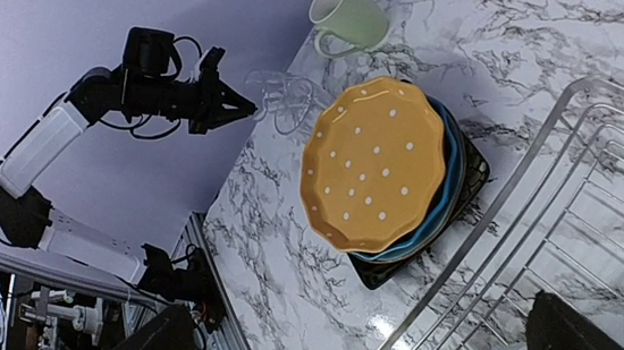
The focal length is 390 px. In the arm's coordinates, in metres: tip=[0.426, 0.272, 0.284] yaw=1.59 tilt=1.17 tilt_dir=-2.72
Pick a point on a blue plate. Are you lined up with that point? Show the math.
Blue plate: pixel (414, 241)
Spot straight below the gripper: (575, 318)
Gap right in the image ≈ -0.130 m
Gap up in the image ≈ 0.094 m
Image right, in the arm's axes = (cos(yaw), sin(yaw)) = (cos(1.59), sin(1.59)) = (-0.019, 1.000)
Image up, in the arm's axes = (-sin(yaw), cos(yaw)) = (-1.000, -0.019)
Move = gap right × image right + gap up × image up = -0.130 × (-0.019, 1.000) + 0.094 × (-1.000, -0.019) = (-0.092, -0.132) m
Target = tip + move = (0.426, 0.272) + (-0.092, -0.132) = (0.334, 0.140) m
Distance to move = √((-0.092)² + (-0.132)²) = 0.161 m
Lined up (within 0.02 m)? 0.161 ≥ 0.02, so no
